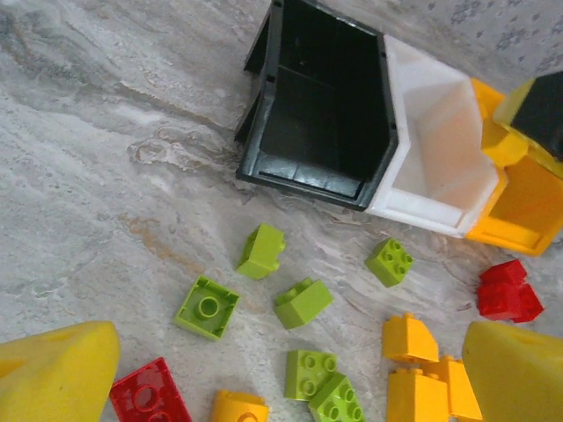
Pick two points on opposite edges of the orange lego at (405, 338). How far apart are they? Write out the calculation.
Real size ~ 4.0 cm
Edges: (383, 338), (433, 338)
Size in the image = 433 - 383 = 50 px
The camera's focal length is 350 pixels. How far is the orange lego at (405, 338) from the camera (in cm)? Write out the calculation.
Depth = focal length * real size / size in the image = 350 * 4.0 / 50 = 28.0 cm
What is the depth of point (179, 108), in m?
0.302
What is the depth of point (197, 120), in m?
0.305
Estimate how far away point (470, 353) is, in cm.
9.1
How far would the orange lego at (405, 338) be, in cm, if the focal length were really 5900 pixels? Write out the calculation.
Depth = focal length * real size / size in the image = 5900 * 4.0 / 50 = 472.0 cm
